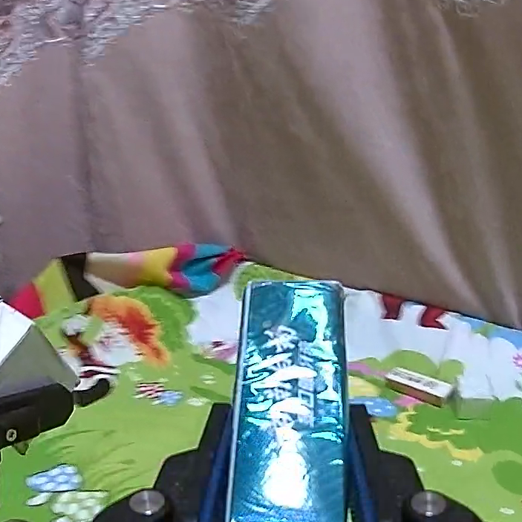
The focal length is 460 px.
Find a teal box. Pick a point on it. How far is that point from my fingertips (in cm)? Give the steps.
Where the fingertips would meet: at (292, 425), depth ≈ 12.9 cm
Teal box: at (289, 422), depth ≈ 9.8 cm
Forward = object depth - fingertip depth = 9.8 - 12.9 = -3.1 cm
Right of the fingertips ≈ -0.1 cm
Down from the fingertips ≈ -0.9 cm
Straight-line distance = √(forward² + right² + down²) = √((-3.1)² + (-0.1)² + (-0.9)²) = 3.2 cm
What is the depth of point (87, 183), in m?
0.761
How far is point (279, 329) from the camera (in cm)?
11.1
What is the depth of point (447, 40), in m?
0.428
